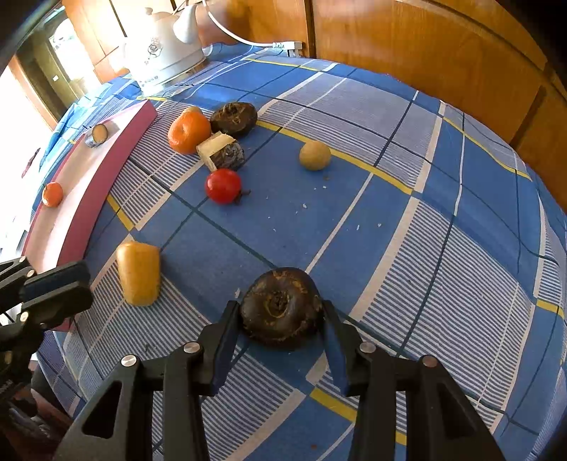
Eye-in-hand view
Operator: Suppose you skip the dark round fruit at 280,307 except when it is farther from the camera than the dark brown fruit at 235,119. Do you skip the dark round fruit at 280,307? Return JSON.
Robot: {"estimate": "yes"}
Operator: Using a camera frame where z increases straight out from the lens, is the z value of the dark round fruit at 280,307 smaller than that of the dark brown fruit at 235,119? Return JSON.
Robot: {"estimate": "yes"}
